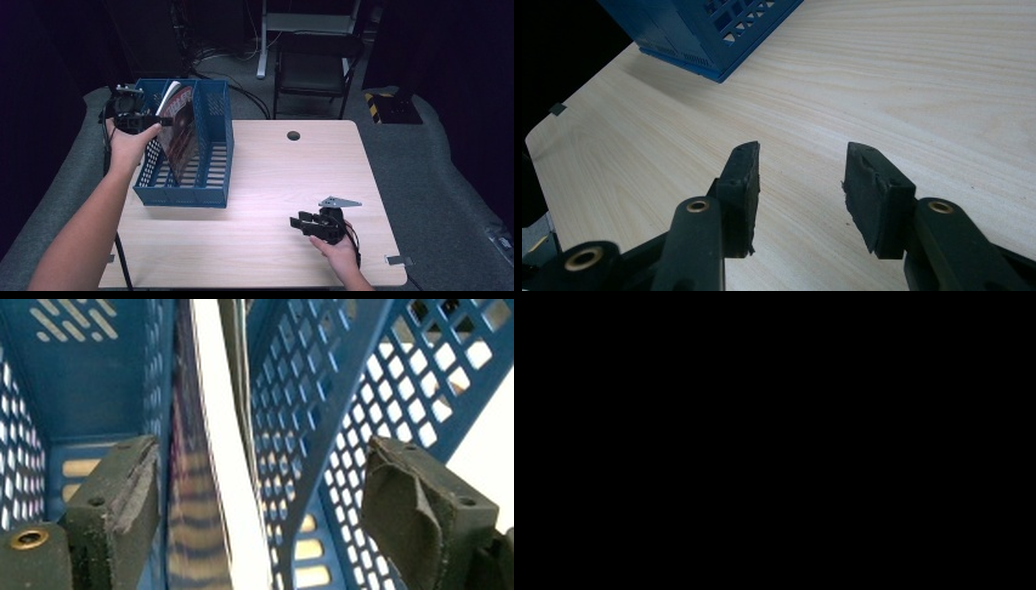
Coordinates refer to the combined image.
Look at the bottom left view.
Can you tell how far the magazine located at (221, 454) is from the camera?
(A) 0.087 meters
(B) 0.058 meters
(C) 0.039 meters
(D) 0.131 meters
A

How far does the point at (2, 397) lie from the point of view of this shot?
(A) 0.359 meters
(B) 0.131 meters
(C) 0.217 meters
C

What distance separates the point at (477, 462) from the camera?
(A) 0.966 meters
(B) 0.474 meters
(C) 1.965 meters
(D) 4.000 meters
B

What depth does the camera see the point at (124, 423) at?
(A) 0.351 meters
(B) 0.598 meters
A

What's the straight distance from the point at (2, 397) over to the point at (327, 329)?
(A) 0.093 meters
(B) 0.183 meters
B

